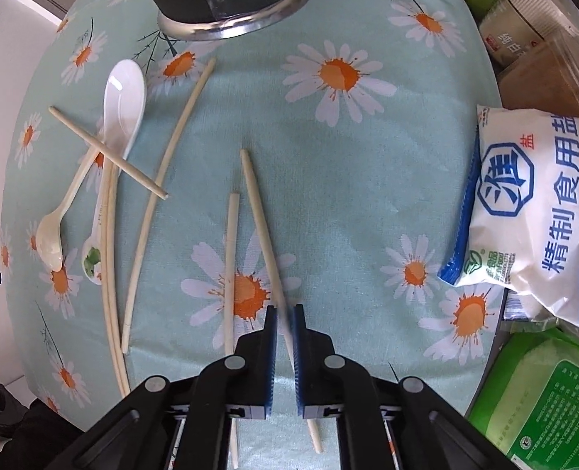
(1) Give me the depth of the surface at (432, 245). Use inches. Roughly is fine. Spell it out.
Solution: Five inches.
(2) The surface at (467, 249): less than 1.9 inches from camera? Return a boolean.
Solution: False
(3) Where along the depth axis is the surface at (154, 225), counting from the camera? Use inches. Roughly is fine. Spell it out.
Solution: Five inches.
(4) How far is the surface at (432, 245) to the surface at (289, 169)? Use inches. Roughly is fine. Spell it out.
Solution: Three inches.
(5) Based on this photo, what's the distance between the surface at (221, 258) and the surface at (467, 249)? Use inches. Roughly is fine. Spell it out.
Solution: Five inches.
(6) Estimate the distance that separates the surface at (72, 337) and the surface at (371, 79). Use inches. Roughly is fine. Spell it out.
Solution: Eleven inches.
